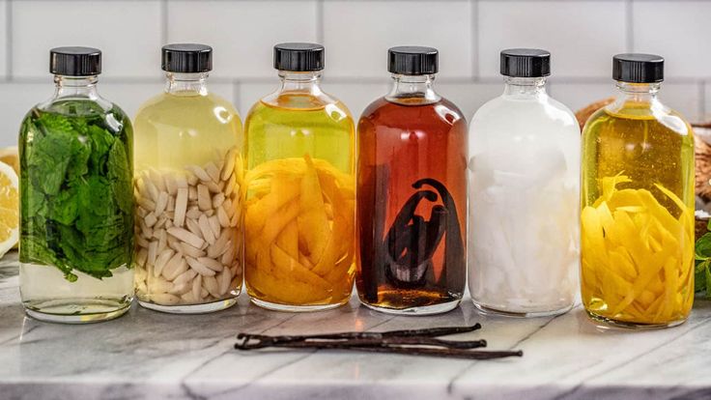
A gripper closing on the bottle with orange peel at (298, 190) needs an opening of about 5.8 cm.
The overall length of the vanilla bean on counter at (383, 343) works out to 14.5 cm.
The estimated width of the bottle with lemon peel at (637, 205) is 5.7 cm.
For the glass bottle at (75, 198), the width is 5.7 cm.
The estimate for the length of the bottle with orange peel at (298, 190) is 14.2 cm.
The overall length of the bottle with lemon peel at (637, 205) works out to 14.2 cm.
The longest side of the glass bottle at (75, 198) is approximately 14.2 cm.
